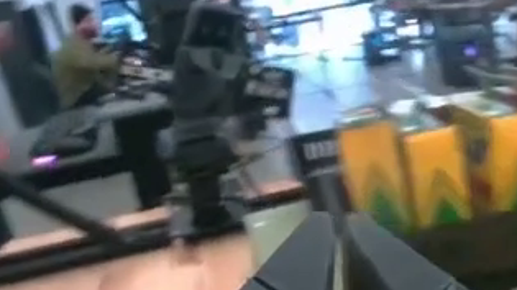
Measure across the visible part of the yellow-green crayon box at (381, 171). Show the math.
Real size ≈ 3.1 cm
Edges: (343, 177), (402, 168)
Apparent size = sqrt((402 - 343)^2 + (177 - 168)^2) = 60 px
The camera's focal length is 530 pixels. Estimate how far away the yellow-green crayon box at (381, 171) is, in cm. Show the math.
Depth = focal length * real size / apparent size = 530 * 3.1 / 60 = 27.4 cm
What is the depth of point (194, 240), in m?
0.790
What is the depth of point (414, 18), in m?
5.065
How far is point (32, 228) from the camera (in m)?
0.888
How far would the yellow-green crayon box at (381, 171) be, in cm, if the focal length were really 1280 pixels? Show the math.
Depth = focal length * real size / apparent size = 1280 * 3.1 / 60 = 66.1 cm
